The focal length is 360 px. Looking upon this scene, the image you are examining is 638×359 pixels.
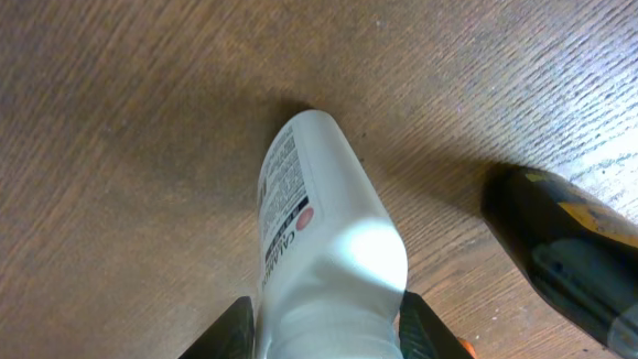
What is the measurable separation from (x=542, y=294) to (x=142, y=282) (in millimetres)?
199

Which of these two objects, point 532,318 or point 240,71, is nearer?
point 240,71

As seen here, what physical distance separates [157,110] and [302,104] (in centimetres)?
6.7

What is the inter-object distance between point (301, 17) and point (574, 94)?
120mm

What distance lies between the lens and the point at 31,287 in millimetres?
211

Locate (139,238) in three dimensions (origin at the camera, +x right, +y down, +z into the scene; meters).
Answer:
(-0.098, 0.032, 0.192)

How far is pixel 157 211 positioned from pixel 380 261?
14.1 centimetres

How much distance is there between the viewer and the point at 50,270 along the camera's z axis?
20.4 cm

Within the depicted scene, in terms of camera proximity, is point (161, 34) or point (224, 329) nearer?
point (224, 329)

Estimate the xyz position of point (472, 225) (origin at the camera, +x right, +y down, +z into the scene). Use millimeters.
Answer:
(77, 23, 181)

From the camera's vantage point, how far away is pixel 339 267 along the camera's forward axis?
82 millimetres

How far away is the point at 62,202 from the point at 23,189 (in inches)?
0.80

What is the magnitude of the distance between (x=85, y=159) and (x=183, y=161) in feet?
0.164

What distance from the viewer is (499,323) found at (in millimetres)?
207

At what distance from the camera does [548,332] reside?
0.209 m

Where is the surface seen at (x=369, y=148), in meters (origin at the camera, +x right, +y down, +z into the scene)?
(0.023, -0.014, 0.166)

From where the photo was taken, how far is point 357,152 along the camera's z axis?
0.167 m

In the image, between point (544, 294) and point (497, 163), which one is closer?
point (544, 294)

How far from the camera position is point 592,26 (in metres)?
0.142

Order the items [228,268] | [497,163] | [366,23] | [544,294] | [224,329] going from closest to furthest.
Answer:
[224,329] → [544,294] → [366,23] → [497,163] → [228,268]

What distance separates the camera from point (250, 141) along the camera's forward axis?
16.7cm

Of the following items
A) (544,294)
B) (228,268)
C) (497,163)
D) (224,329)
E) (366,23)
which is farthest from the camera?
(228,268)

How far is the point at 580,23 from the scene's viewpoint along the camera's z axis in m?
0.142
